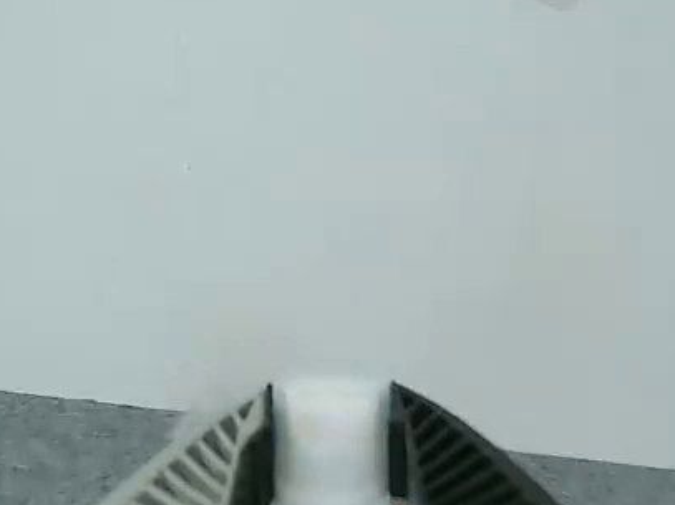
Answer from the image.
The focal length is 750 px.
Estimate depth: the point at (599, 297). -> The depth is 47.2 centimeters.
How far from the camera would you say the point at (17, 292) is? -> That's 43.0 centimeters.
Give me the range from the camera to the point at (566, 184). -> 42.7 centimeters, roughly.
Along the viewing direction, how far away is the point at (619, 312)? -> The depth is 47.9 centimeters.
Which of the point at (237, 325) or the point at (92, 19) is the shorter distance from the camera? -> The point at (92, 19) sits closer.
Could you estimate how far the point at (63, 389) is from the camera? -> 45.3 centimeters or so.
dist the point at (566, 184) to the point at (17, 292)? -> Best guess: 31.7 centimeters.
